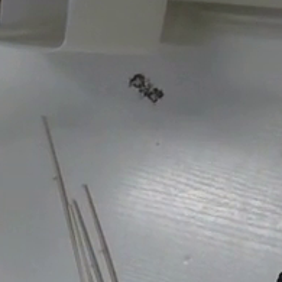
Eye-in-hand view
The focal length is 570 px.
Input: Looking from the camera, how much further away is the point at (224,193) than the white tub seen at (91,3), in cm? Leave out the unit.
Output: 8.3
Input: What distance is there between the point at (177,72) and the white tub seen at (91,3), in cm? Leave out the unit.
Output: 12.5
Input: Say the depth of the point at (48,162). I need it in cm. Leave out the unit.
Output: 42.8
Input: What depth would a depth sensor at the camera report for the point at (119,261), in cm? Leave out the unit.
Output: 38.9
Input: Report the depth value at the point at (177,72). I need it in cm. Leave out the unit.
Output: 39.6
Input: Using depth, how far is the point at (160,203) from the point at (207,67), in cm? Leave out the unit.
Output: 9.6
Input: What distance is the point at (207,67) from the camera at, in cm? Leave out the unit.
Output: 38.7
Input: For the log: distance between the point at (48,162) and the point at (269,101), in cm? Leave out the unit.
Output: 16.9
